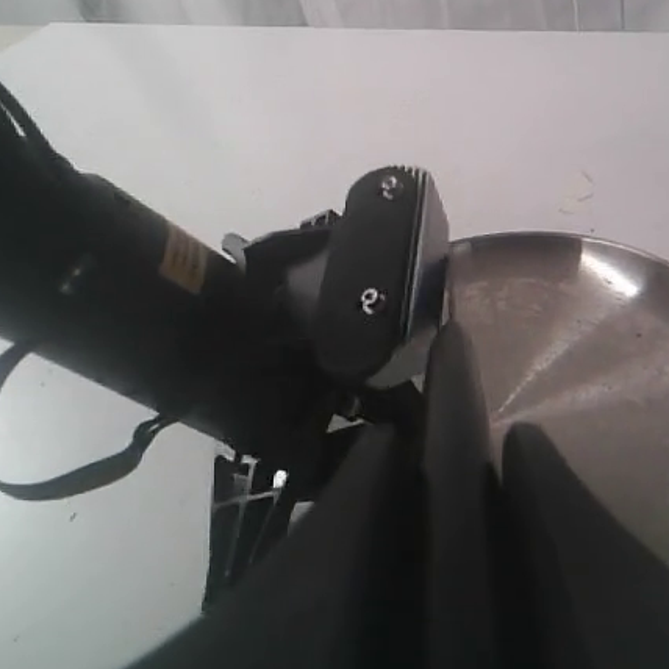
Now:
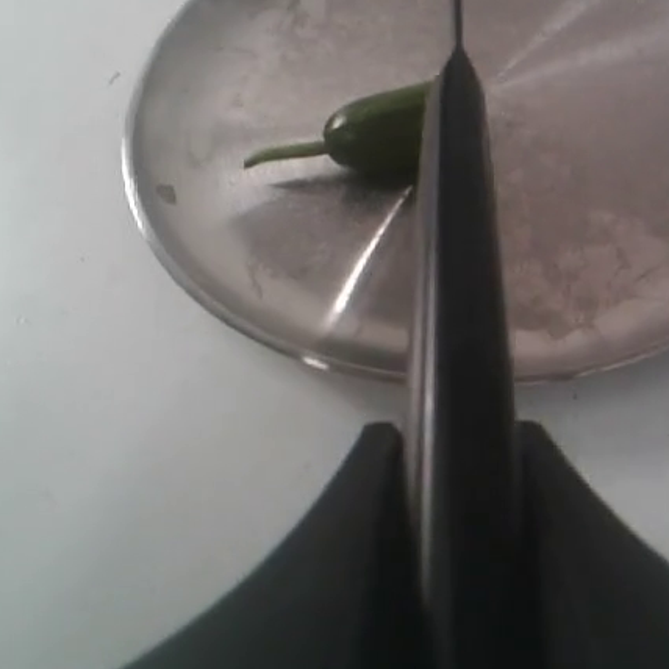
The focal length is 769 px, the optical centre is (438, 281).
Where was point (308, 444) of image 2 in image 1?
out of view
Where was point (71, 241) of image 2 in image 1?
[163, 556]
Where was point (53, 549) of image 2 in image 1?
out of view
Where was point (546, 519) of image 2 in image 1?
on the gripper
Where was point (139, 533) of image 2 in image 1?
out of view
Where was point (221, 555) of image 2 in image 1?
out of view
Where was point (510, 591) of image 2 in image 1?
on the gripper
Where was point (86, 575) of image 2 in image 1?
out of view
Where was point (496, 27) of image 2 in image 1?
[498, 366]
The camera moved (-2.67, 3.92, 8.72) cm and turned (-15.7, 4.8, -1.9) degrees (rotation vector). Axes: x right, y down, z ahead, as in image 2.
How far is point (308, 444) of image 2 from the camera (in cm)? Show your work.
Match in image 1: out of view, so can't triangulate
Depth by eye ≈ 23.4 cm
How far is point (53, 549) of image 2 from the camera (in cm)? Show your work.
Match in image 1: out of view, so can't triangulate
Depth by eye ≈ 22.8 cm
